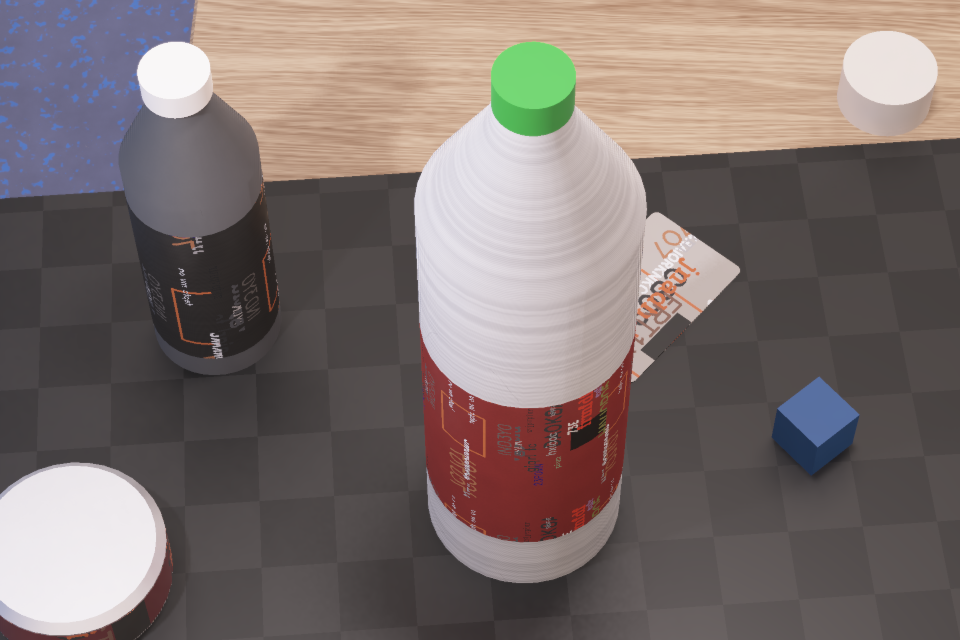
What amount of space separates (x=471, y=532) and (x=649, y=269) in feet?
0.61

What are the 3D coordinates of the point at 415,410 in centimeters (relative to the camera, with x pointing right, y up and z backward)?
(-3.0, -4.2, -114.3)

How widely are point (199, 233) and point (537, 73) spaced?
0.25 metres

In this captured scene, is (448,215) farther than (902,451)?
No

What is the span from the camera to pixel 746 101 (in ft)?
4.07

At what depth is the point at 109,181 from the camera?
229.7 centimetres

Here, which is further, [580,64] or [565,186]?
[580,64]

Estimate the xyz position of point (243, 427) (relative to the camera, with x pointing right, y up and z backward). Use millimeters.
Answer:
(-110, -50, -1138)

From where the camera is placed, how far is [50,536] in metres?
1.07

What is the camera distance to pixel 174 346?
3.748 feet

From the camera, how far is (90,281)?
1183 millimetres

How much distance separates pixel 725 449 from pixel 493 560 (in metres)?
0.13

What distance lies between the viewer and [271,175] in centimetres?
121.7

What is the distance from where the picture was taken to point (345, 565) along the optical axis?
109.9cm

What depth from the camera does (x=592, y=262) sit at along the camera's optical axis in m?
0.90

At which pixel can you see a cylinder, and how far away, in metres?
(887, 83), 1.214 metres

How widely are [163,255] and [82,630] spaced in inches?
6.57

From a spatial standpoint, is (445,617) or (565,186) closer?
(565,186)
